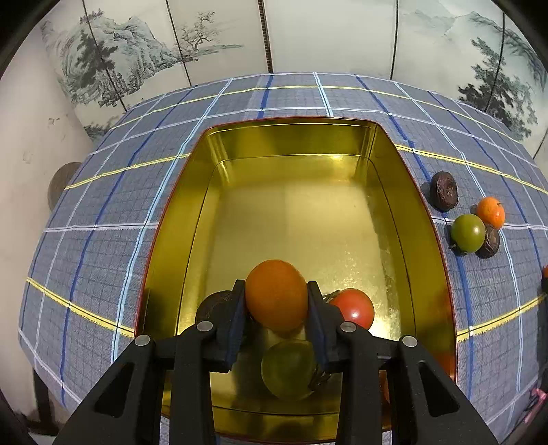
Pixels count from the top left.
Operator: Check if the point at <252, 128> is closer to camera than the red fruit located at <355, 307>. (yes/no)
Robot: no
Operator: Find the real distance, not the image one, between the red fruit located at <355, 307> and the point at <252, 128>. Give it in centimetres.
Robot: 17.7 cm
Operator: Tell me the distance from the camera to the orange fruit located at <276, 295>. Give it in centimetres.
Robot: 10.0 cm
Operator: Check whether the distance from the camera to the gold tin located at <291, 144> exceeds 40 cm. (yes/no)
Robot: no
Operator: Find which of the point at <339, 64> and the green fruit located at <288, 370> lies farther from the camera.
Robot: the point at <339, 64>
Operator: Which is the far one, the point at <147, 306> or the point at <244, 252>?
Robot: the point at <244, 252>
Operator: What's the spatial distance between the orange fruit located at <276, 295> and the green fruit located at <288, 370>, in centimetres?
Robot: 4.1 cm
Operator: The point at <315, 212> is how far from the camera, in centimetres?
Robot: 17.7 cm
